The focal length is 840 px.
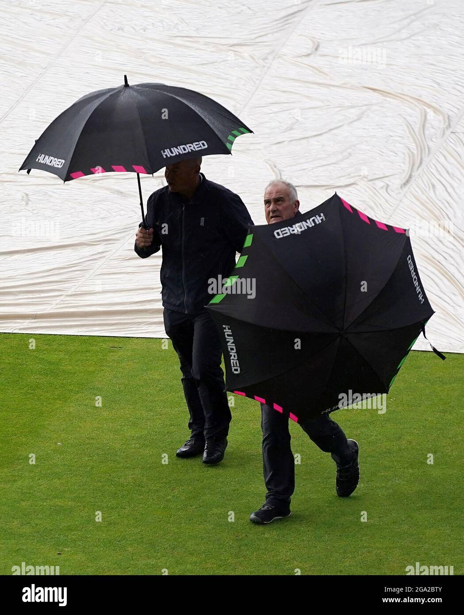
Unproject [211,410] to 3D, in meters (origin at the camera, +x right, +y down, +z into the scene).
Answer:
(-0.12, 0.58, 4.69)

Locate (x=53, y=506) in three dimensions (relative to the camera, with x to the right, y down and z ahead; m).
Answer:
(-0.89, 0.99, 4.18)

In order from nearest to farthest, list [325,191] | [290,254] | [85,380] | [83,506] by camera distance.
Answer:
1. [290,254]
2. [83,506]
3. [85,380]
4. [325,191]

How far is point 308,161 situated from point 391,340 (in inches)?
239

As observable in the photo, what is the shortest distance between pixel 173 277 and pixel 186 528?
4.40 ft

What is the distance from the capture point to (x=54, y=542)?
151 inches

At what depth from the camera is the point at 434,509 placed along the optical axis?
4.11 meters

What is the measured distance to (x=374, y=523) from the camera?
4008mm

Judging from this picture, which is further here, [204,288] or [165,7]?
[165,7]

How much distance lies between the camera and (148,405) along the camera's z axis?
5.42 metres

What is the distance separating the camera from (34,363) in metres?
6.04

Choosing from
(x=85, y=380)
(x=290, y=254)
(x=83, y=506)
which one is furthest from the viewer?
(x=85, y=380)

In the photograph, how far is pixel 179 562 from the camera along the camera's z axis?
3.68 metres

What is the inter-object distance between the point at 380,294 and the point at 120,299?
3988mm

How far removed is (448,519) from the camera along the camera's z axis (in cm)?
400

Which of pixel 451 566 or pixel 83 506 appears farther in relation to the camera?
pixel 83 506

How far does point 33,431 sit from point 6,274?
9.86ft

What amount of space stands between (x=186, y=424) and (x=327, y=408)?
1804 millimetres

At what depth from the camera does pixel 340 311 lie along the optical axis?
3.48 metres

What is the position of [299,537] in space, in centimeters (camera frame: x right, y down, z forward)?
(31, 107, 388)

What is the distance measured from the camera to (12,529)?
394 centimetres

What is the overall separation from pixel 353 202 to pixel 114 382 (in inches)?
149

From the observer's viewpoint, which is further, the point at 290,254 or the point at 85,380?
the point at 85,380
